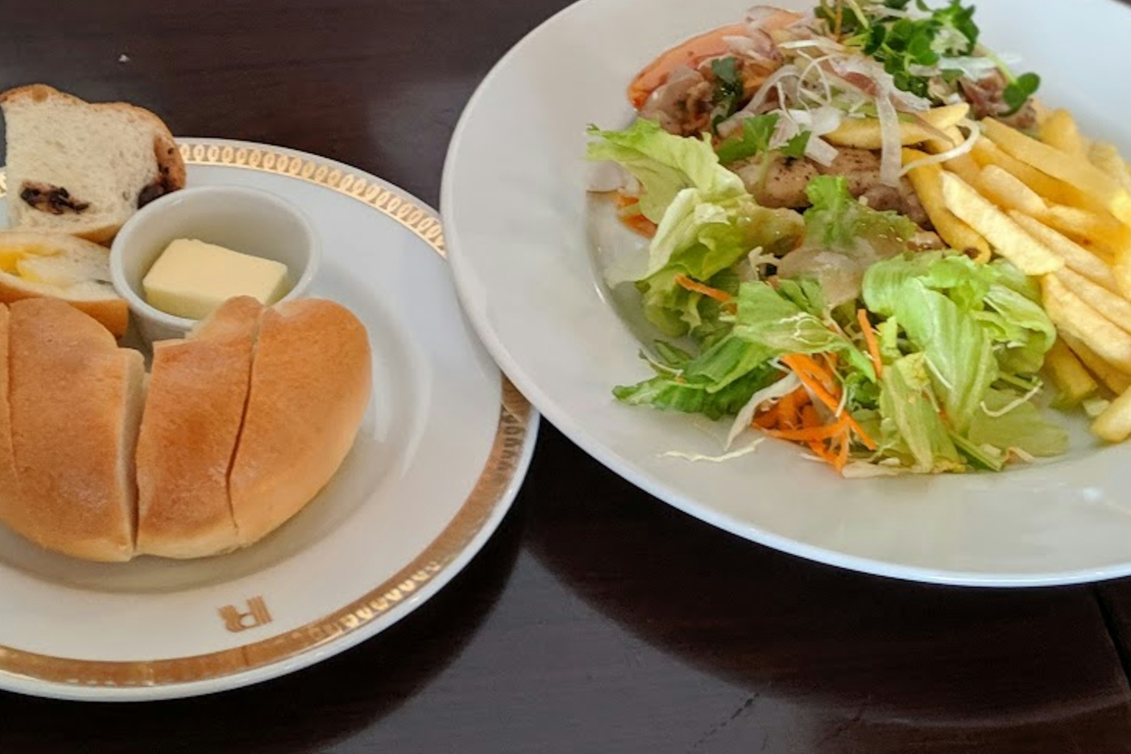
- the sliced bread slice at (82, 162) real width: 0.060 m
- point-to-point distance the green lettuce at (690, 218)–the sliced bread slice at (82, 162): 0.202 m
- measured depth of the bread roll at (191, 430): 0.498 m
